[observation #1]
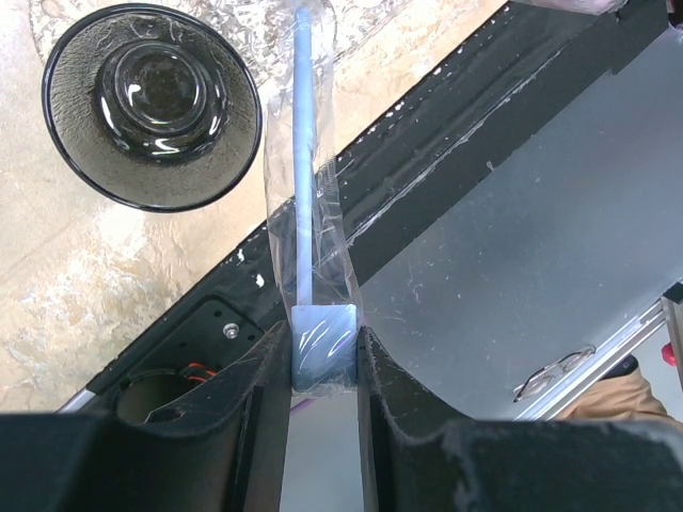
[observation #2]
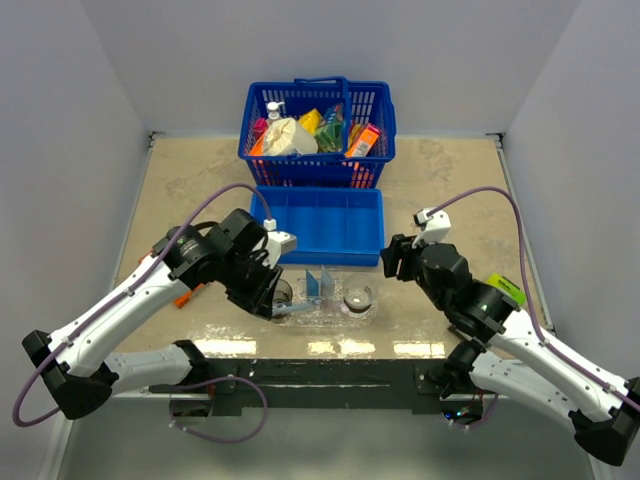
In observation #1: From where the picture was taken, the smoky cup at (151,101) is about 25.4 cm away.
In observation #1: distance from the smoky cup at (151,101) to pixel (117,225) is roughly 9.2 cm
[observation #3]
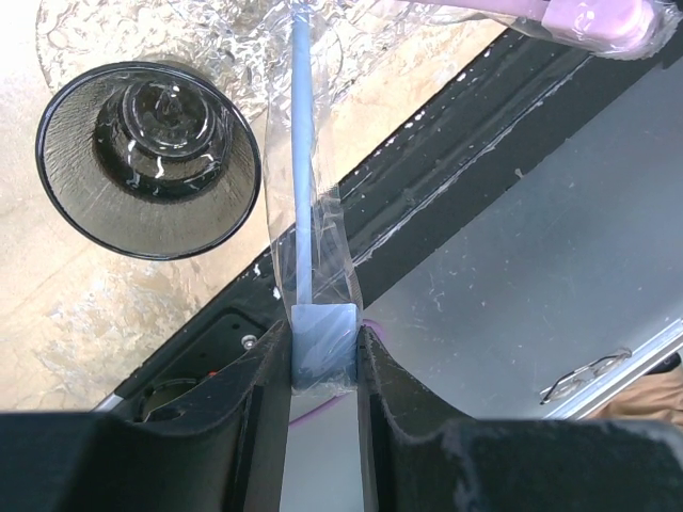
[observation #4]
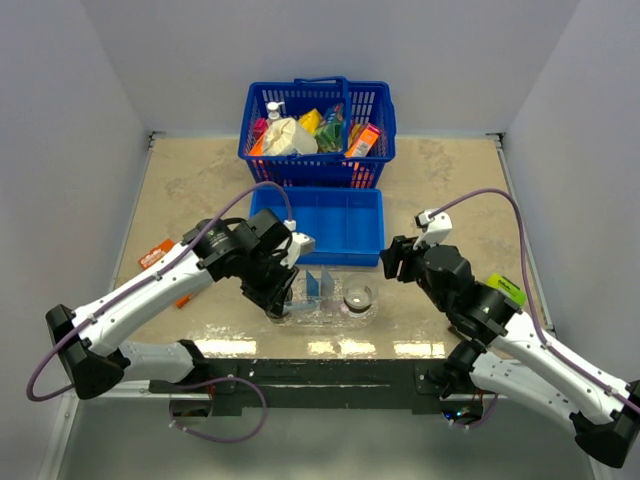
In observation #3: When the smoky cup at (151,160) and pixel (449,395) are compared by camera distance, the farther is pixel (449,395).
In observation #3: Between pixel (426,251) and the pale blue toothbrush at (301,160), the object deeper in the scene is pixel (426,251).
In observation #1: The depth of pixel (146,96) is 25.2 cm.
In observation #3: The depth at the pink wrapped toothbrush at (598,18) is 12.1 cm.
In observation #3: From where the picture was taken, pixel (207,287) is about 33.3 cm away.
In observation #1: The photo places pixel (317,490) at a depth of 52.4 cm.
